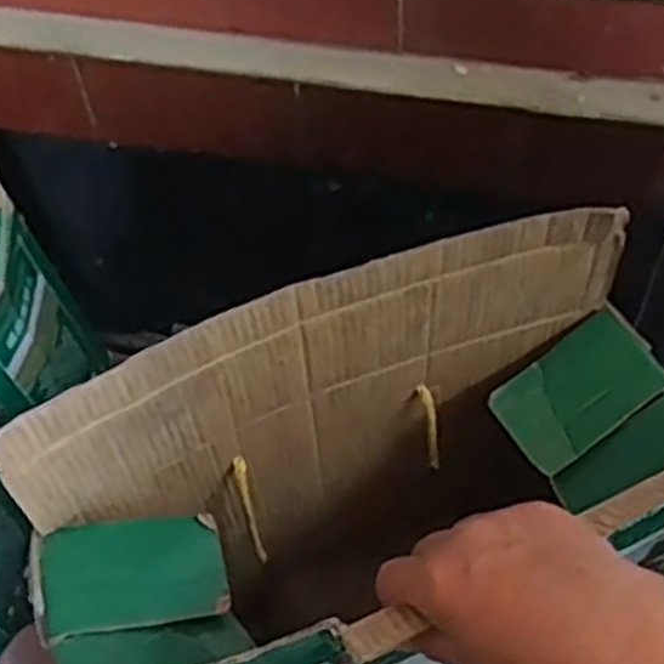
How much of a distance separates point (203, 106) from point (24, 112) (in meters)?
0.123

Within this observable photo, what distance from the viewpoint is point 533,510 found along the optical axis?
400mm

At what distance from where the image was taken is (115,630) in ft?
1.617

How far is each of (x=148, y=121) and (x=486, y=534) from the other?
1.554ft

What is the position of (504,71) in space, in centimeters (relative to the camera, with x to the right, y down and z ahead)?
(10.8, -15.7, 63.2)

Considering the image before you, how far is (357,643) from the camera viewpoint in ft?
1.285

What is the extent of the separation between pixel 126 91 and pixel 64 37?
0.288ft

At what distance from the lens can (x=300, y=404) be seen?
0.557m

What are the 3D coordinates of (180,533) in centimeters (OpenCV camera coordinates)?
(-8.3, 11.1, 52.9)

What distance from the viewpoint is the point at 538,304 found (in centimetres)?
55.8

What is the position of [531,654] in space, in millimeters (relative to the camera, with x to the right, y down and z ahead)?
(74, 121, 346)

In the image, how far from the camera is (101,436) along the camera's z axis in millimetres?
484

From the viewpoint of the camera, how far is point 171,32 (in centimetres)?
65.2

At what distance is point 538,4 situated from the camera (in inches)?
23.45

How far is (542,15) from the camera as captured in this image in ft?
1.978

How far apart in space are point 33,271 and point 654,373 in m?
0.484
